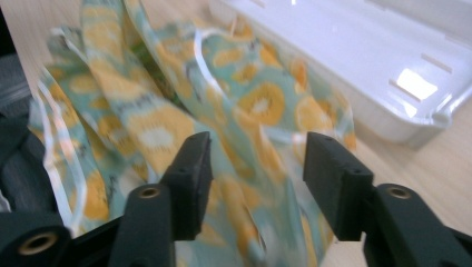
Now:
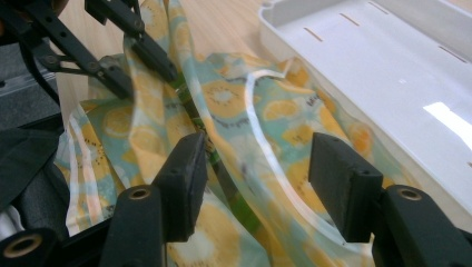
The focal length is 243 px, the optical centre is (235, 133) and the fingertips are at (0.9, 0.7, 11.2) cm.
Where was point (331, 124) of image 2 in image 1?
[270, 60]
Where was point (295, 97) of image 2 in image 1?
[239, 45]
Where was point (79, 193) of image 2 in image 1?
[53, 142]
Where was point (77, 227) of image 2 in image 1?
[55, 170]
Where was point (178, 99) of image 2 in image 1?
[138, 59]
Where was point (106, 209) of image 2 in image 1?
[78, 149]
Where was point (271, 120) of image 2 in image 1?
[220, 66]
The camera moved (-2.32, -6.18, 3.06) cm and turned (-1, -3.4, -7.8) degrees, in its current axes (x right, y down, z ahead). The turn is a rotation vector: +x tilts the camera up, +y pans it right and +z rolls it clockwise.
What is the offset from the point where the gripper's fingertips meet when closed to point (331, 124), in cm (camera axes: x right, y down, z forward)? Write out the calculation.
In image 1: (270, 60)
Lens distortion: small
Without the rotation = (270, 60) rotated by (1, 3.4, 7.8) degrees = (295, 61)
Parallax in y = 61 − 124 = -63 px
Pixels from centre = 61 − 133 = -72 px
Depth = (focal length × move down − pixels from centre × move ahead) ÷ parallax = (243 × (-6.18) − (-72) × 3.06) ÷ (-63) = (-1501.74 − (-220.32)) ÷ (-63) = -1281.42 ÷ (-63) = 20.3 cm
Right of the camera = (x − centre x) × depth ÷ focal length = (331 − 235) × 20.3 ÷ 243 = 8.0 cm
Down from the camera = (y − centre y) × depth ÷ focal length = (124 − 133) × 20.3 ÷ 243 = -0.8 cm
From the fingertips = (right, down, depth) − fingertips = (8.0, -0.8, 20.3) − (0.9, 0.7, 11.2) = (7.1, -1.5, 9.1) cm
Is that point where the fingertips would close? no
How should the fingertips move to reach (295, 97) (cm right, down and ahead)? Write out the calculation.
In image 1: (239, 45)
Lens distortion: small
Without the rotation = (239, 45) rotated by (1, 3.4, 7.8) degrees = (266, 42)
Parallax in y = 42 − 97 = -55 px
Pixels from centre = 42 − 133 = -91 px
Depth = (focal length × move down − pixels from centre × move ahead) ÷ parallax = (243 × (-6.18) − (-91) × 3.06) ÷ (-55) = (-1501.74 − (-278.46)) ÷ (-55) = -1223.28 ÷ (-55) = 22.2 cm
Right of the camera = (x − centre x) × depth ÷ focal length = (295 − 235) × 22.2 ÷ 243 = 5.5 cm
Down from the camera = (y − centre y) × depth ÷ focal length = (97 − 133) × 22.2 ÷ 243 = -3.3 cm
From the fingertips = (right, down, depth) − fingertips = (5.5, -3.3, 22.2) − (0.9, 0.7, 11.2) = (4.6, -4.0, 11.0) cm
Is that point where the fingertips would close? no
